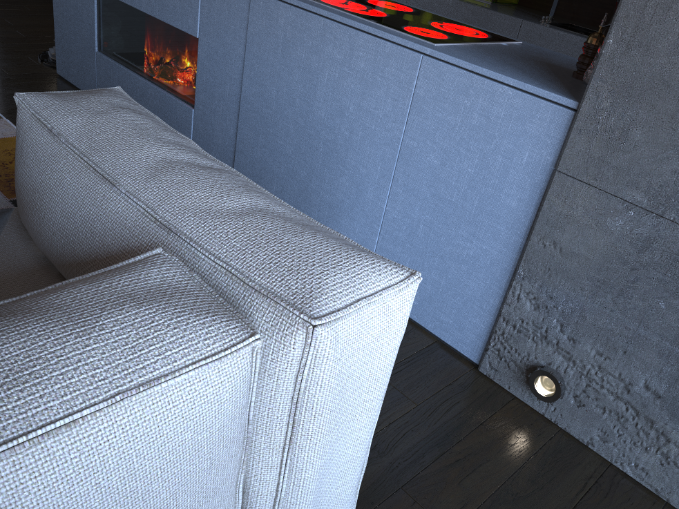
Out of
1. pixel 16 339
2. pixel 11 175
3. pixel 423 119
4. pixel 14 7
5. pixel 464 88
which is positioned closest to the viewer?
pixel 16 339

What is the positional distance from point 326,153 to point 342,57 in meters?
0.33

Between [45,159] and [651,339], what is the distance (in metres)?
1.43

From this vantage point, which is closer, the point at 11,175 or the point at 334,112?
the point at 334,112

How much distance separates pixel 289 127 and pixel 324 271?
1.37m

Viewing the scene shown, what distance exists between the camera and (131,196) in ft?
3.65

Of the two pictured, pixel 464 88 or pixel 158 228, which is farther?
pixel 464 88

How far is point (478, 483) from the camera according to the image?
150cm

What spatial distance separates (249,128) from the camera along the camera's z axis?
2384 millimetres

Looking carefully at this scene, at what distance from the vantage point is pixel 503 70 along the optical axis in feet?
5.39

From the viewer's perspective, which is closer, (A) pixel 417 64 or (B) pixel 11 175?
(A) pixel 417 64

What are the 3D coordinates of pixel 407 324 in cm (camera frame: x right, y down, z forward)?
(23, 23, 202)

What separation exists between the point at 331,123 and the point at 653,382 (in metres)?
1.23

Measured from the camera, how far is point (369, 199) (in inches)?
79.8

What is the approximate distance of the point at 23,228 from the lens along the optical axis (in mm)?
1428

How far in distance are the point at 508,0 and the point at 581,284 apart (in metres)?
3.56

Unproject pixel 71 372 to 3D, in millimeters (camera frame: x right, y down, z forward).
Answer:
(-301, 133, 686)

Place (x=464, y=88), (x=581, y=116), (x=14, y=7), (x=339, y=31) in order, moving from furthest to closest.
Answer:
(x=14, y=7) → (x=339, y=31) → (x=464, y=88) → (x=581, y=116)

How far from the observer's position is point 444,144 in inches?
69.5

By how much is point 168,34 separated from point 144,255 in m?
2.01

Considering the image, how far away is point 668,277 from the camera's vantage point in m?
1.41

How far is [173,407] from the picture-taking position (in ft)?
2.44

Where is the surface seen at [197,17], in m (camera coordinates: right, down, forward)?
(-0.56, -0.94, 2.44)
